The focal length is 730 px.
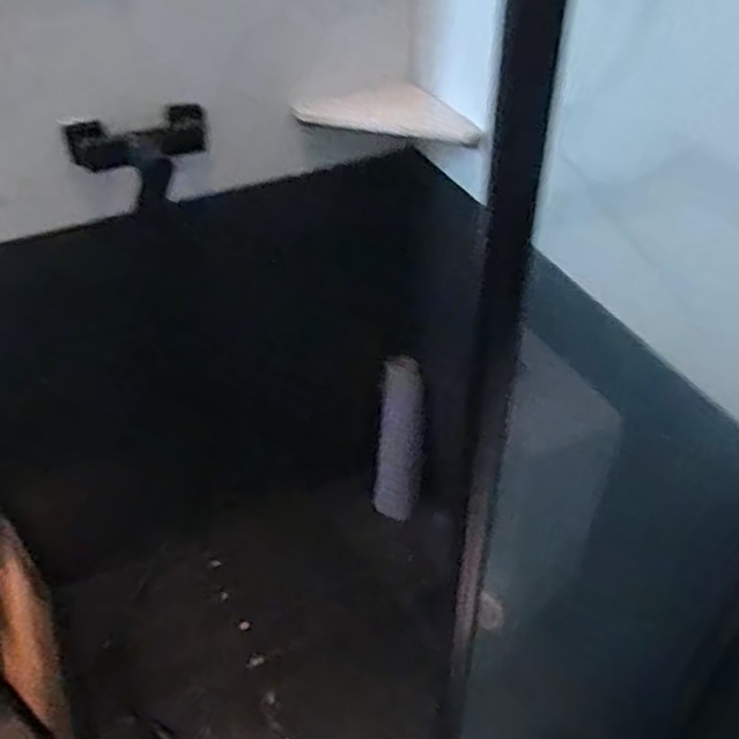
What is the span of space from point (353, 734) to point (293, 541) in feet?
1.44

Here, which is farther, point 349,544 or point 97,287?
point 349,544

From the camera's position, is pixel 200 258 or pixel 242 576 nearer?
pixel 200 258

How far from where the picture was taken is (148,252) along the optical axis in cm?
141.2

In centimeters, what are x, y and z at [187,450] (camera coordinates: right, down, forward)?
(-40.4, 18.1, 164.1)

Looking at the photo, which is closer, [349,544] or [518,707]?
[518,707]

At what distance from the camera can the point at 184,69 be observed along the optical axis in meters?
1.16

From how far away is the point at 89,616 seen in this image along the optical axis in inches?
61.73

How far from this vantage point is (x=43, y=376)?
57.53 inches

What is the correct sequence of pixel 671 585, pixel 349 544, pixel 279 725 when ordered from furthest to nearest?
pixel 349 544, pixel 279 725, pixel 671 585

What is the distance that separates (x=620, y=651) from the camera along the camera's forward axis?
139.6cm

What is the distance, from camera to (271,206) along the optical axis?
4.756 ft

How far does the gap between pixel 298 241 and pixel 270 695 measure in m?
0.98

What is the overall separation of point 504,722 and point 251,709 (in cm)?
54.5

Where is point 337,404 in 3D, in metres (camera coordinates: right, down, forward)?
(-0.075, 0.081, 1.702)

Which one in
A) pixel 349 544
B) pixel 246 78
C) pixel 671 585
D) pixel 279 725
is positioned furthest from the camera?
pixel 349 544

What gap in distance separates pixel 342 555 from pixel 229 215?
80.9 cm

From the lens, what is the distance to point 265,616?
166.9 centimetres

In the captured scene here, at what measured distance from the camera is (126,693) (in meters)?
1.57

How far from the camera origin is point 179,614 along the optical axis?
164.0 centimetres

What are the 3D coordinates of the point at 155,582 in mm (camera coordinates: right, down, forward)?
(-475, 474, 1633)

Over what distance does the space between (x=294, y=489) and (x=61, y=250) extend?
2.402 feet

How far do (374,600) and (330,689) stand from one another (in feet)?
0.69
